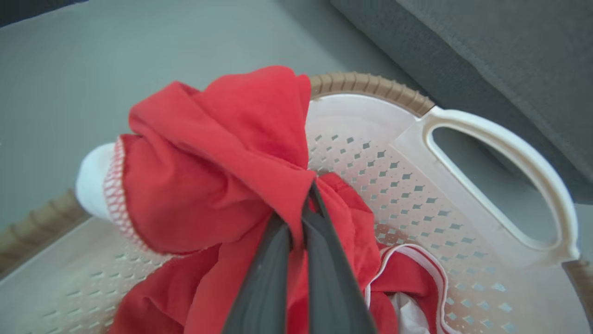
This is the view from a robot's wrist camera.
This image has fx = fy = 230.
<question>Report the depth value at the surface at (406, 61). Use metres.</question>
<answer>Its depth is about 0.284 metres.</answer>
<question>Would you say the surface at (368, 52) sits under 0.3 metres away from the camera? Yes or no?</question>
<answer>No.</answer>
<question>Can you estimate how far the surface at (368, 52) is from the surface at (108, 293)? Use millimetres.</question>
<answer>The distance is about 422 millimetres.</answer>
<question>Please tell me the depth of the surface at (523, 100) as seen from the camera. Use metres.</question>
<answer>It's 0.211 metres away.</answer>
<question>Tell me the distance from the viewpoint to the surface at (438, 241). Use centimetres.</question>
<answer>It's about 17.5 centimetres away.</answer>
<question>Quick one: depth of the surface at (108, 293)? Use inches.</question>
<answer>About 5.6 inches.</answer>
